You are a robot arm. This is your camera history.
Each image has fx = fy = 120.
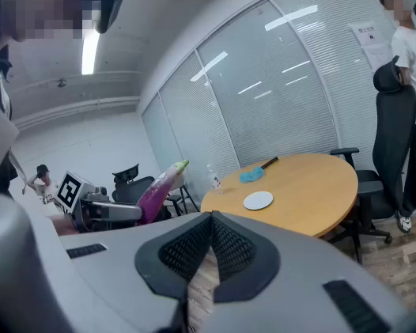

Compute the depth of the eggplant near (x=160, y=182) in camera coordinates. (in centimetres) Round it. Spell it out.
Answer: twenty-four centimetres
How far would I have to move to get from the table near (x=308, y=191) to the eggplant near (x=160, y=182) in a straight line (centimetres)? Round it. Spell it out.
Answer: sixty-two centimetres
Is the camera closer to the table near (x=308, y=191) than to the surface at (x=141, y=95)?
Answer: yes
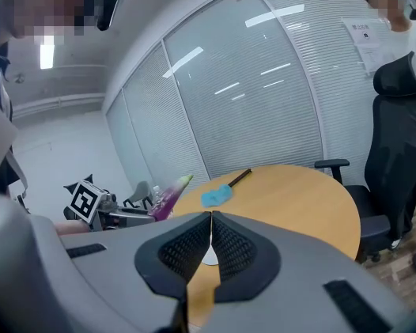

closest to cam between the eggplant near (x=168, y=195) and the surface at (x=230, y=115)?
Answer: the eggplant near (x=168, y=195)
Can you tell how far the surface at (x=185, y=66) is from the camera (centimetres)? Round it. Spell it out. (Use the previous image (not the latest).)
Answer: one hundred thirty-nine centimetres
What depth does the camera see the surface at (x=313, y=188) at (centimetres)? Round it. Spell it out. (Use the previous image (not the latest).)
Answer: forty-six centimetres
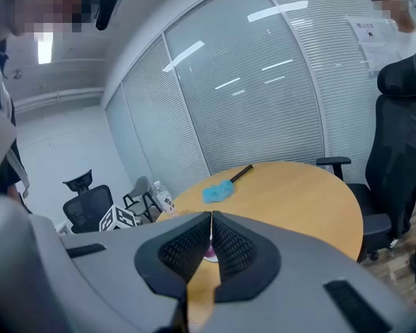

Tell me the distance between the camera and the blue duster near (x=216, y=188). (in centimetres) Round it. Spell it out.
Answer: seventy-two centimetres
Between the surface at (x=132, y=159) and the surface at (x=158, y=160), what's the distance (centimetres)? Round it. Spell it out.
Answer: eighty-two centimetres
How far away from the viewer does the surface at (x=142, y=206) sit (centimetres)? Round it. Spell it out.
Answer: one hundred sixty-one centimetres
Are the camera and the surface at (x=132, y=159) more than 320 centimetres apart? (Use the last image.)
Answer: no
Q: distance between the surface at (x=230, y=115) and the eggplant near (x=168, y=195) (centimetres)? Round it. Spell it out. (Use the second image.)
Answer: eighty-five centimetres
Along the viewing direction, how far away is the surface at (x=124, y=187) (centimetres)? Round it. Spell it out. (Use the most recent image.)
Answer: two hundred thirty-nine centimetres
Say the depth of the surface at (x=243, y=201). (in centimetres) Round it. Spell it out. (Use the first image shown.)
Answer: sixty-five centimetres
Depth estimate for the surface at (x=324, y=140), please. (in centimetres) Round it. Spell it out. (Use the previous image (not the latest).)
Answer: sixty-three centimetres
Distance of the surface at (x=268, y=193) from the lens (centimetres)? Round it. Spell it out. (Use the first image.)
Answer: fifty-nine centimetres
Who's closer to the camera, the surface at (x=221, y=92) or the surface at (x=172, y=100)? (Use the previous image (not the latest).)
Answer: the surface at (x=221, y=92)
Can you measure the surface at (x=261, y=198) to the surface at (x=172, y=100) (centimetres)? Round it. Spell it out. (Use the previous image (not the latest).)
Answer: one hundred twenty-two centimetres
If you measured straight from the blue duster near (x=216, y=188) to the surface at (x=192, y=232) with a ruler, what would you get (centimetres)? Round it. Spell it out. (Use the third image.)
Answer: sixty-five centimetres
